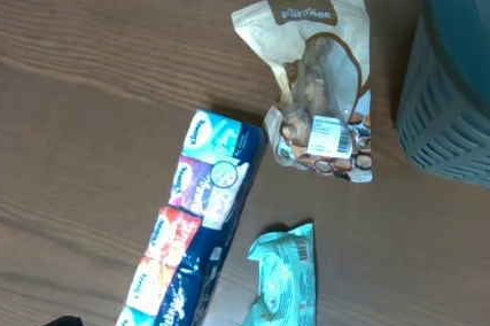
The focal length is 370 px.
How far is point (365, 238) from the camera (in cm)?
41.0
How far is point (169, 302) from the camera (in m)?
0.36
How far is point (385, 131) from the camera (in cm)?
41.7
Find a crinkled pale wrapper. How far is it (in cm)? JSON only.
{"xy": [277, 41], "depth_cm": 39.1}
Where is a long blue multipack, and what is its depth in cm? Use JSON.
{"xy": [180, 263], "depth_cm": 36.4}
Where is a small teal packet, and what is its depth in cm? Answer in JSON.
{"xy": [279, 325], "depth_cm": 37.1}
